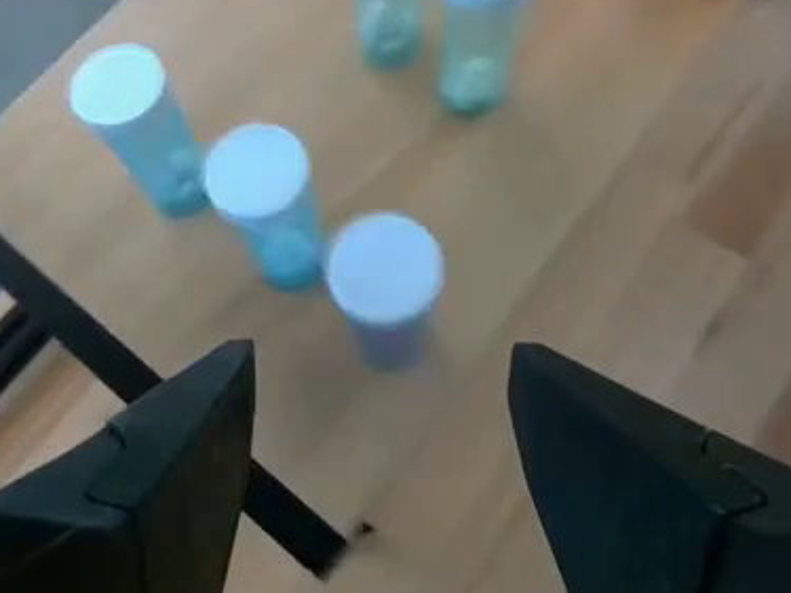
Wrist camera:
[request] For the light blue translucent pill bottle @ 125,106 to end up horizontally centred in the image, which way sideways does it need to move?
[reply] Right
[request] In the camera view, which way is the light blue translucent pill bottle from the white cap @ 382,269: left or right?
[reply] Left
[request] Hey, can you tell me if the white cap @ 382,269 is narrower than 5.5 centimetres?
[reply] Yes
